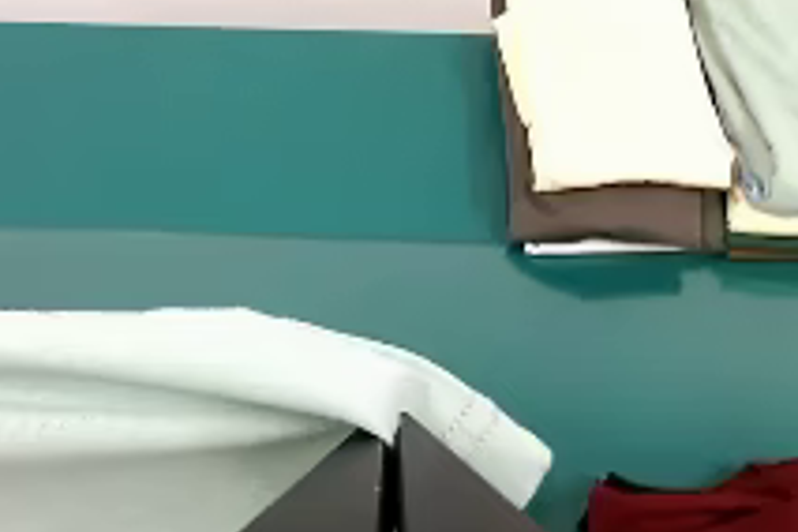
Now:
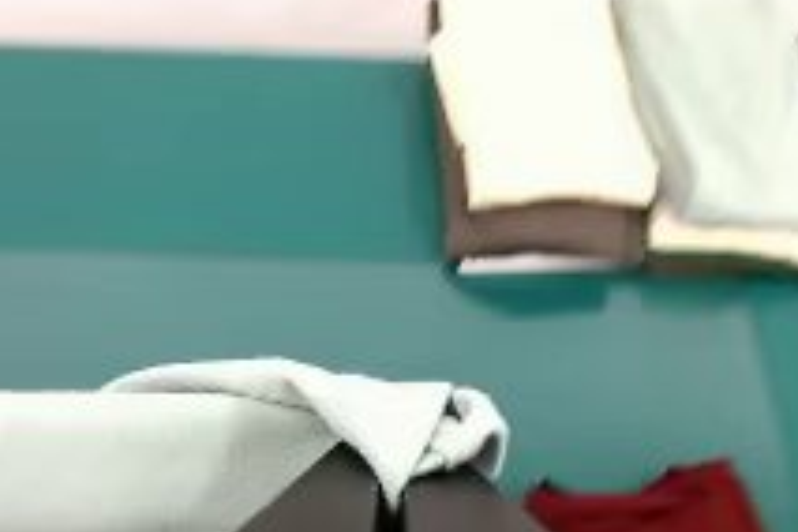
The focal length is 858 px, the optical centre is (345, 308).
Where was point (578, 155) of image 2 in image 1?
[651, 136]
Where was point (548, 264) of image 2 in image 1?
[620, 248]
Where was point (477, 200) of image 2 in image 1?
[543, 182]
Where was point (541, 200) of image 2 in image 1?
[610, 185]
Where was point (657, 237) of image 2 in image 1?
[736, 223]
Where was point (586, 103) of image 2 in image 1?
[661, 78]
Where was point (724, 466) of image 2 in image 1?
out of view
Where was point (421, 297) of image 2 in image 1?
[484, 284]
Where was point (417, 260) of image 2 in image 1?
[481, 244]
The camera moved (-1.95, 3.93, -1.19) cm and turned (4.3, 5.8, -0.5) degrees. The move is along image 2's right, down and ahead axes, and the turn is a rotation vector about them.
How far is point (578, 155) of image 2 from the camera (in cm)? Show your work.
Match in image 1: (651, 136)
Lens distortion: small
Corrected for the turn = (651, 136) rotated by (-4.3, -5.8, 0.5) degrees = (554, 208)
Disparity in y = 208 − 155 = 53 px
Pixels from centre = 208 − 308 = -100 px
Depth = (focal length × move down − pixels from centre × move ahead) / disparity = (858 × 3.93 − (-100) × (-1.19)) / 53 = (3371.94 − 119) / 53 = 3252.94 / 53 = 61.4 cm
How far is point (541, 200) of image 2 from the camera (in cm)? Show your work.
Match in image 1: (610, 185)
Lens distortion: small
Corrected for the turn = (610, 185) rotated by (-4.3, -5.8, 0.5) degrees = (517, 254)
Disparity in y = 254 − 200 = 54 px
Pixels from centre = 254 − 308 = -54 px
Depth = (focal length × move down − pixels from centre × move ahead) / disparity = (858 × 3.93 − (-54) × (-1.19)) / 54 = (3371.94 − 64.26) / 54 = 3307.68 / 54 = 61.3 cm
